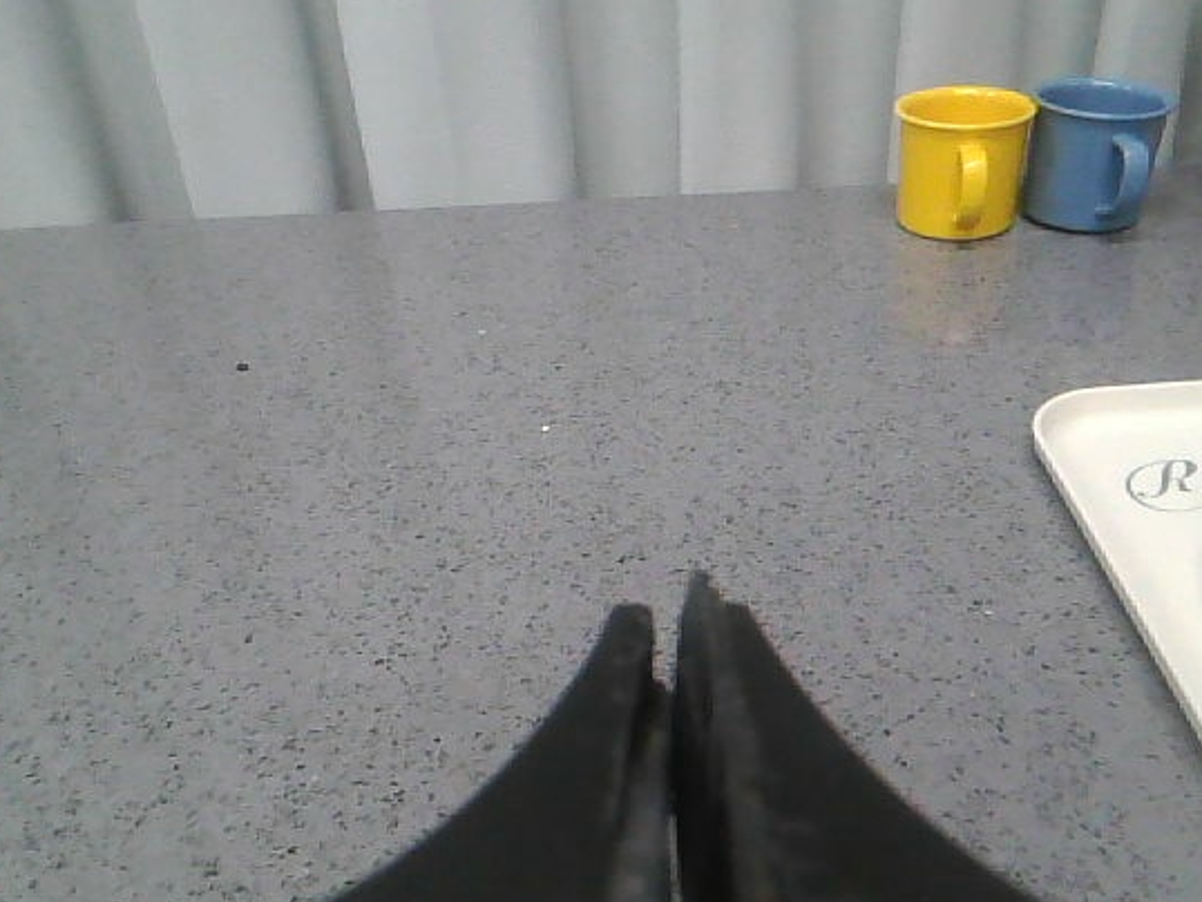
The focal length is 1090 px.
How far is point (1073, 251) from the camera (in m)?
0.61
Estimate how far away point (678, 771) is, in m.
0.11
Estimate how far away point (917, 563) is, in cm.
38.1
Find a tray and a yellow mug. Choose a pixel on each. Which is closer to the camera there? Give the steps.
Tray: at (1147, 461), depth ≈ 42.3 cm
Yellow mug: at (964, 135), depth ≈ 58.3 cm
Compare the depths: 42.3 < 58.3
Answer: tray
